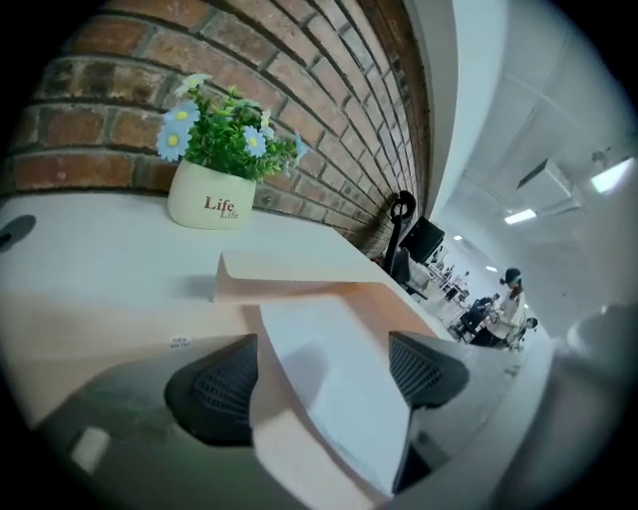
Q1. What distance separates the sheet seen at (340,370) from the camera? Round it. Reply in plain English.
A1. The depth is 0.12 meters.

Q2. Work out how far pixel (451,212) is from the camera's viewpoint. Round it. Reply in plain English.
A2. It's 2.90 meters away.

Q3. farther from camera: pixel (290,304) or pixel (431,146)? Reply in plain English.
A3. It's pixel (431,146).

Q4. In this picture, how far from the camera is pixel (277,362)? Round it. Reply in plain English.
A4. Pixel (277,362) sits about 0.10 meters away.

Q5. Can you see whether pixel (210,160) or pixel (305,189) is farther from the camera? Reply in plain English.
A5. The more distant is pixel (305,189).

